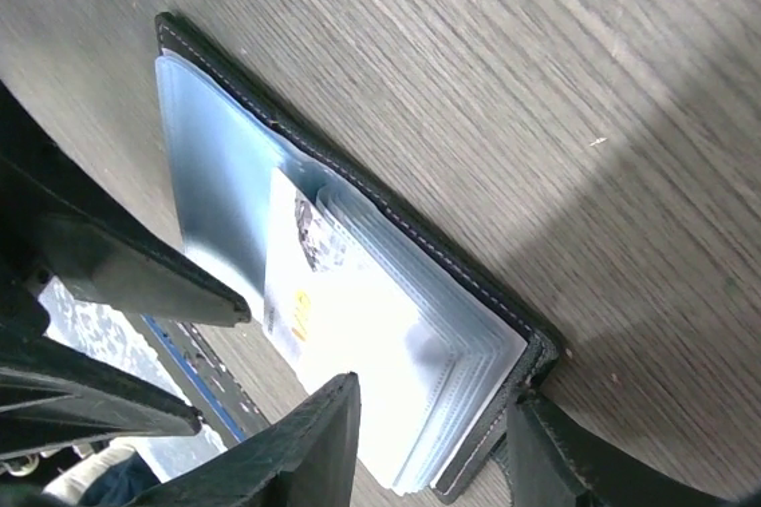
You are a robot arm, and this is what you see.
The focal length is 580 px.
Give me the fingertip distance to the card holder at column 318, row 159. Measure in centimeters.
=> 7 cm.
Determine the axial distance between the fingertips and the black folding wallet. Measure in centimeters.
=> 9 cm.
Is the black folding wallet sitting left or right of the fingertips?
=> Left.
